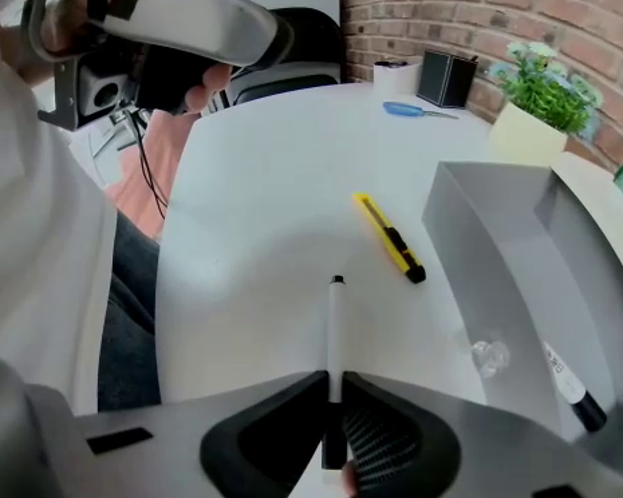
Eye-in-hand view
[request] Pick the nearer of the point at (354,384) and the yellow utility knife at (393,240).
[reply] The point at (354,384)
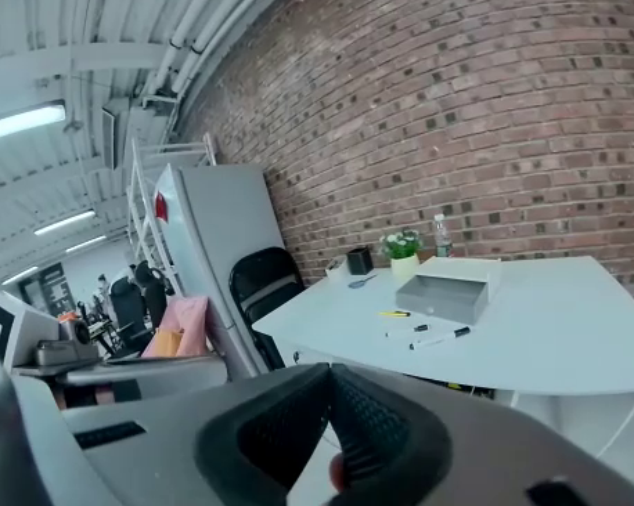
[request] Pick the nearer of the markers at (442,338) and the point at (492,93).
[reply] The markers at (442,338)
